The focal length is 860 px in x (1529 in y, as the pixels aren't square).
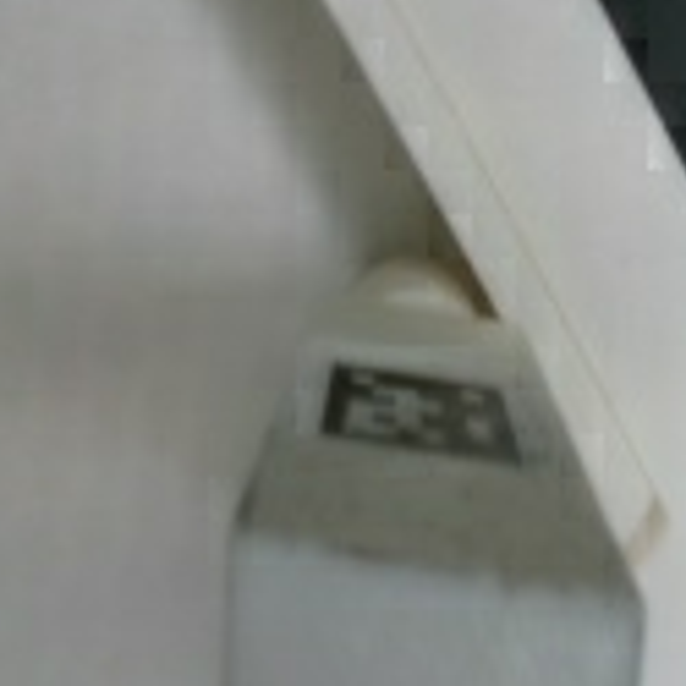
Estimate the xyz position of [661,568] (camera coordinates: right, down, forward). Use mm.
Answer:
(47, 19, 124)

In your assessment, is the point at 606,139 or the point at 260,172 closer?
the point at 606,139

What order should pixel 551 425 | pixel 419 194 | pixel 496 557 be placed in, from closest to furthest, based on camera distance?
pixel 496 557, pixel 551 425, pixel 419 194

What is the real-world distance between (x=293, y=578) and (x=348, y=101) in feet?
0.291

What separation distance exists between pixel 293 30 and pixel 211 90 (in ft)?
0.049

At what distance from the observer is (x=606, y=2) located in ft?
0.470

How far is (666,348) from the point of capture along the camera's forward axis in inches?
4.75

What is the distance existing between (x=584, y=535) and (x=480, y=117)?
5.5cm

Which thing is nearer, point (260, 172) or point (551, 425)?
point (551, 425)

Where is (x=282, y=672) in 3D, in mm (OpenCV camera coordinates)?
(-4, 13, 62)

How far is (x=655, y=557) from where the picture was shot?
12.4 centimetres

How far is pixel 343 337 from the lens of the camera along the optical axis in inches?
4.47

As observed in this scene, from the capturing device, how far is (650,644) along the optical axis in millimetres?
126

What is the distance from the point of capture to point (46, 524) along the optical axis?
6.10 inches

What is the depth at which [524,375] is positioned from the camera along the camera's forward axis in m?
0.108

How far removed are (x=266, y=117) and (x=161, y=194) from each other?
19 millimetres

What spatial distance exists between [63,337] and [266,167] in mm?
39

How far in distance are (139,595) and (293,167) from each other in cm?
5.1

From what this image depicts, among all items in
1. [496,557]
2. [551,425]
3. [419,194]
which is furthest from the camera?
[419,194]

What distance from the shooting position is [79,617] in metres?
0.156

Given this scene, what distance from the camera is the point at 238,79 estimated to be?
14.5cm

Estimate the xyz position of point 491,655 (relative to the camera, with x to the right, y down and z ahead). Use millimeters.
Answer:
(11, 13, 61)
